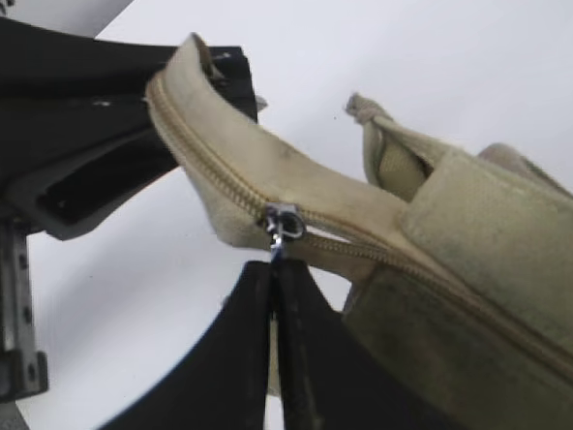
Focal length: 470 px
Where in the image do you see the zipper, and how far from the camera (in centimeters)? <212, 174>, 12 centimeters
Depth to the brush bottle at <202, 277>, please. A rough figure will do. This photo doesn't show any brush bottle.
